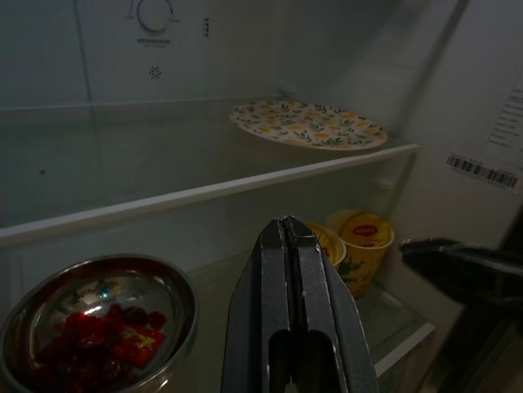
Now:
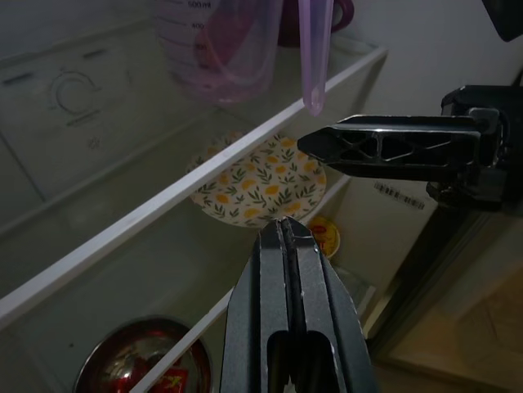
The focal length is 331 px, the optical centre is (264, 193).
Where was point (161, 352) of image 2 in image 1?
[143, 304]
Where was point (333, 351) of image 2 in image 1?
on the gripper
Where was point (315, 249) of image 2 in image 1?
on the gripper
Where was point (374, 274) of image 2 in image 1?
[436, 301]
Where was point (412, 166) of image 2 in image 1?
moved
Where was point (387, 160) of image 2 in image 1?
moved
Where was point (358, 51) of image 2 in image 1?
out of view
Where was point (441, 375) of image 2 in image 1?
out of view
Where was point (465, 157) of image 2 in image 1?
moved
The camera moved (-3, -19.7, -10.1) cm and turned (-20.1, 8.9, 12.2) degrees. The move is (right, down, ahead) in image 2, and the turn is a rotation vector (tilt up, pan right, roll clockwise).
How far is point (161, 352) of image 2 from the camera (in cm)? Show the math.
Match in image 1: (143, 304)
Lens distortion: small
Without the rotation = (143, 304) rotated by (20.1, -8.9, -12.2) degrees = (106, 216)
Shift in y = 216 - 352 = -136 px
Pixels from centre = 216 - 193 = 23 px
Depth = (focal length · move down - pixels from centre · move ahead) / shift = (331 · (-19.7) - 23 · (-10.1)) / (-136) = (-6520.7 - (-232.3)) / (-136) = -6288.4 / (-136) = 46.2 cm
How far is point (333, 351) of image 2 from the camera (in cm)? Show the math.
Match in image 1: it moves with the camera, so can't triangulate
Depth ≈ 6.3 cm
